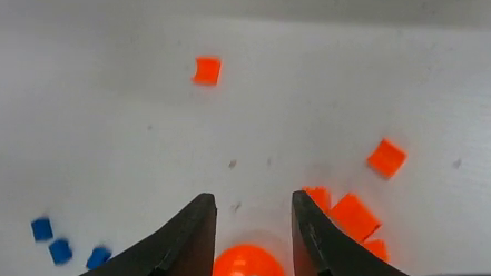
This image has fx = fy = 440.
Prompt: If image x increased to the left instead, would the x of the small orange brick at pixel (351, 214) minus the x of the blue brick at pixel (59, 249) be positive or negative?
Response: Negative.

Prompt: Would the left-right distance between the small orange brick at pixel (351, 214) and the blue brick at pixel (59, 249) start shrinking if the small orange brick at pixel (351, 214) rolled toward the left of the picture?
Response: Yes.

